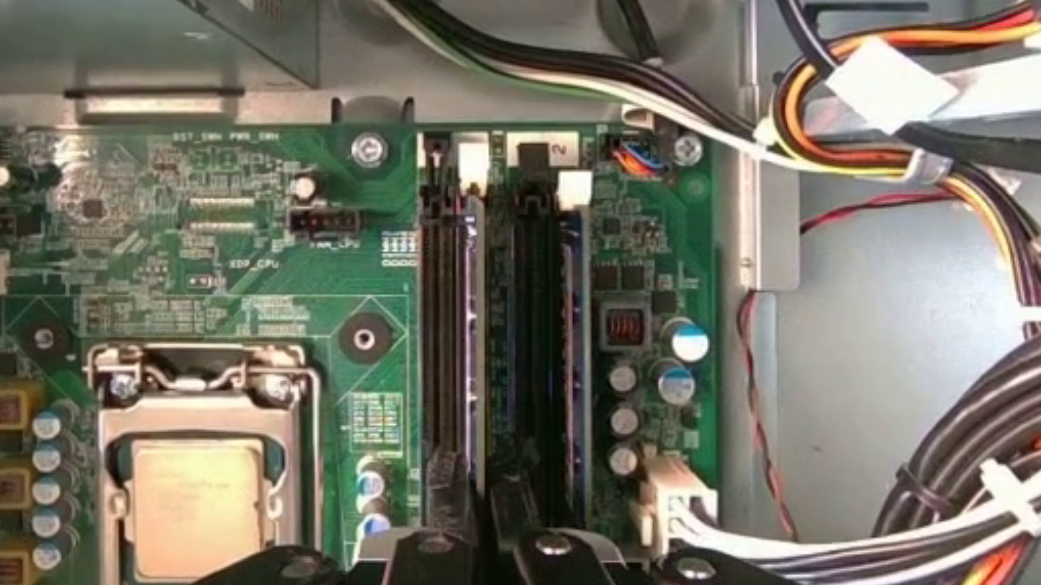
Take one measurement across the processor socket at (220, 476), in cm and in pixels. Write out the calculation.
Actual size ≈ 5.0 cm
Opposite edges: (98, 483), (321, 471)
Size in the image = √((321 - 98)² + (483 - 471)²) = 223 px
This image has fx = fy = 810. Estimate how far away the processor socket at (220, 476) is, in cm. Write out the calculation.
Depth = focal length · actual size / size in the image = 810 · 5.0 / 223 = 18.2 cm
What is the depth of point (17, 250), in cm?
18.8
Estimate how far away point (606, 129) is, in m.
0.18
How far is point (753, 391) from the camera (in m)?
0.19
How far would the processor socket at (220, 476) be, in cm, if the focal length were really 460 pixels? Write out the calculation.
Depth = focal length · actual size / size in the image = 460 · 5.0 / 223 = 10.3 cm
